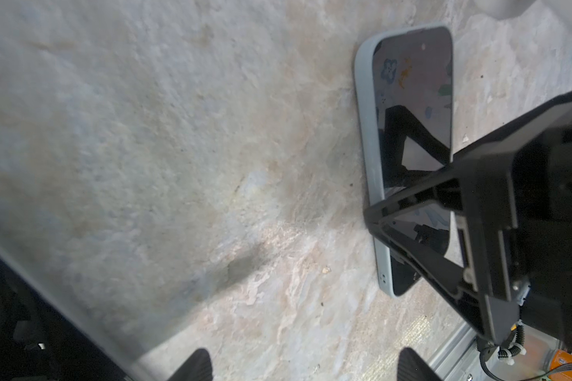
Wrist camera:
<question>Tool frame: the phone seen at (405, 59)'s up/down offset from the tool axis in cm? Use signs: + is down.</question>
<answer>-9.3</answer>
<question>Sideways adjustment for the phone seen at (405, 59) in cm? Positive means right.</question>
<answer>5.6</answer>
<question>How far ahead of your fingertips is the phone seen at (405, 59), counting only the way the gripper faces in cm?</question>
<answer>9.5</answer>
